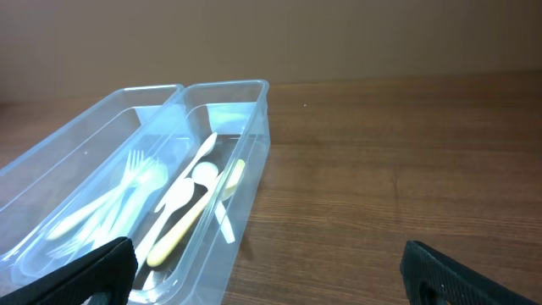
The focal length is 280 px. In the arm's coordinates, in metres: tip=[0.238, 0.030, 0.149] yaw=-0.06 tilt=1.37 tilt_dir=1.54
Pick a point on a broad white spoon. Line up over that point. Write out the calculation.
Broad white spoon: at (206, 169)
Spot straight below the gripper: below the picture
Offset right in the picture ≈ -0.114 m
Offset up in the picture ≈ 0.248 m
Picture right, in the arm's axes = (cos(yaw), sin(yaw)) = (cos(-0.06), sin(-0.06)) = (0.998, -0.060)
Picture up, in the arm's axes = (-sin(yaw), cos(yaw)) = (0.060, 0.998)
Move = offset right × picture right + offset up × picture up = -0.114 × (0.998, -0.060) + 0.248 × (0.060, 0.998) = (-0.099, 0.254) m
New position = tip + move = (0.238, 0.030) + (-0.099, 0.254) = (0.139, 0.284) m
Distance to move = √((-0.099)² + 0.254²) = 0.273 m
Lined up before moving (within 0.02 m)? 0.273 ≥ 0.02, so no
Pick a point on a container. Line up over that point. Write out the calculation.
Container: at (153, 122)
Spot straight below the gripper: below the picture
Offset right in the picture ≈ -0.176 m
Offset up in the picture ≈ 0.275 m
Picture right, in the arm's axes = (cos(yaw), sin(yaw)) = (cos(-0.06), sin(-0.06)) = (0.998, -0.060)
Picture up, in the arm's axes = (-sin(yaw), cos(yaw)) = (0.060, 0.998)
Move = offset right × picture right + offset up × picture up = -0.176 × (0.998, -0.060) + 0.275 × (0.060, 0.998) = (-0.159, 0.285) m
New position = tip + move = (0.238, 0.030) + (-0.159, 0.285) = (0.079, 0.315) m
Distance to move = √((-0.159)² + 0.285²) = 0.326 m
Lined up before moving (within 0.02 m)? 0.326 ≥ 0.02, so no
